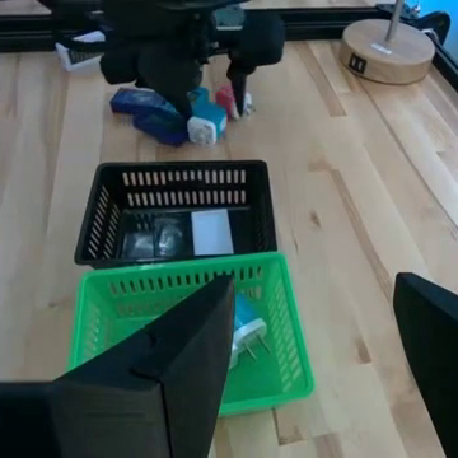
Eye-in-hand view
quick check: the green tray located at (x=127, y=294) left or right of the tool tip left
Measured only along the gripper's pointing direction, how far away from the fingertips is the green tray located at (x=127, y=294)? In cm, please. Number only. 18.6
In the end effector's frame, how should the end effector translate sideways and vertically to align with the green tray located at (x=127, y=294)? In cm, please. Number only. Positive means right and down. [-13.3, 10.7]
